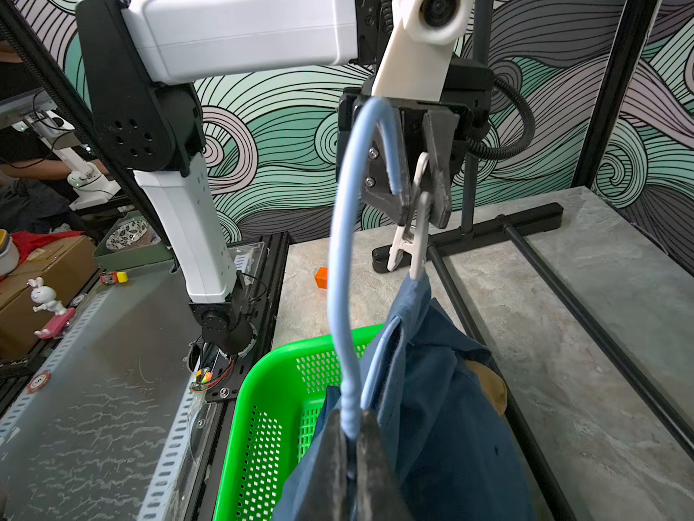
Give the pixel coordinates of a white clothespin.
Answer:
[413, 229]

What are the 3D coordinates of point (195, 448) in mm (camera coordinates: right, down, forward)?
(-227, 263, 443)

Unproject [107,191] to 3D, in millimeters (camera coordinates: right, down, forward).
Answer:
(-997, -268, 1219)

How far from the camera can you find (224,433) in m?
0.455

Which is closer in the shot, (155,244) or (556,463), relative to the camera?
(556,463)

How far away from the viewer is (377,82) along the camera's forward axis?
0.684ft

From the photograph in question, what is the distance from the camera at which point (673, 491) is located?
1.012ft

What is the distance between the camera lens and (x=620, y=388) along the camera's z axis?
1.255ft

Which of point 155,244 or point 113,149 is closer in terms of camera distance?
point 113,149

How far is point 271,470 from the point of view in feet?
1.222

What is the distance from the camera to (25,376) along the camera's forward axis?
621 millimetres

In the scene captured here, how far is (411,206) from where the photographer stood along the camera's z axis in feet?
0.590

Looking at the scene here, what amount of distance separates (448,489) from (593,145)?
0.724 metres

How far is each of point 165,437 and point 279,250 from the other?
41.5cm

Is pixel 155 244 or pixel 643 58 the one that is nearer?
pixel 643 58

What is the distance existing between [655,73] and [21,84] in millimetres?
1278

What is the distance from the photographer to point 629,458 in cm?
33.5

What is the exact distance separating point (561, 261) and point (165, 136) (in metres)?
0.640
